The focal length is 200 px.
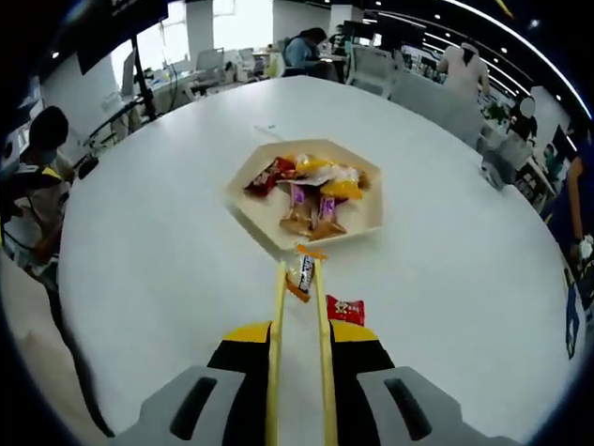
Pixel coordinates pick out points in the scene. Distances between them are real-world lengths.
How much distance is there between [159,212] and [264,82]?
31.98 inches

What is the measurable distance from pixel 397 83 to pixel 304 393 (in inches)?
41.52

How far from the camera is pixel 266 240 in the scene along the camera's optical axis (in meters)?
0.232

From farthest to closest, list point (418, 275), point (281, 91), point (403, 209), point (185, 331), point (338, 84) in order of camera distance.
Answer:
point (338, 84)
point (281, 91)
point (403, 209)
point (418, 275)
point (185, 331)

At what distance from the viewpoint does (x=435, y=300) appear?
0.184m

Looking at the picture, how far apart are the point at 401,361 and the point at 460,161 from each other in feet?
1.790

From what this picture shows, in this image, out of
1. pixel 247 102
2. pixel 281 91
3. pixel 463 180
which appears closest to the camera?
pixel 463 180

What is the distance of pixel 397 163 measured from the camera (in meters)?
0.348

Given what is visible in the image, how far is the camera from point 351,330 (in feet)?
0.271

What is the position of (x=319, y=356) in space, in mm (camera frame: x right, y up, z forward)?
(20, -124, 154)

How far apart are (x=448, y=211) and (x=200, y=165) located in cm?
45.3

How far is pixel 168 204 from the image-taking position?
0.264 m

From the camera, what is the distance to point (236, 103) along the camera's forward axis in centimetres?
54.0

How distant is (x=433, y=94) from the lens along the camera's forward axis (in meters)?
0.590

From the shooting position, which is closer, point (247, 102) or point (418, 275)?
point (418, 275)

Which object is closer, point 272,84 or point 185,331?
point 185,331

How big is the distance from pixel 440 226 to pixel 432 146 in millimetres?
314

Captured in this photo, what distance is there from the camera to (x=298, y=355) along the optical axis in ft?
0.508

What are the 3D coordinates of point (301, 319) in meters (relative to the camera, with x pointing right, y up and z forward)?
(0.004, -0.094, 0.177)

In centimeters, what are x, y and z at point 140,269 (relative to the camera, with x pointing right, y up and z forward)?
(-20.6, -5.9, 19.5)

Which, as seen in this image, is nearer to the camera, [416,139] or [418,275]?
[418,275]

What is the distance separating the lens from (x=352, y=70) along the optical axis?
1.527m

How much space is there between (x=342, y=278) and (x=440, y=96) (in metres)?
0.940
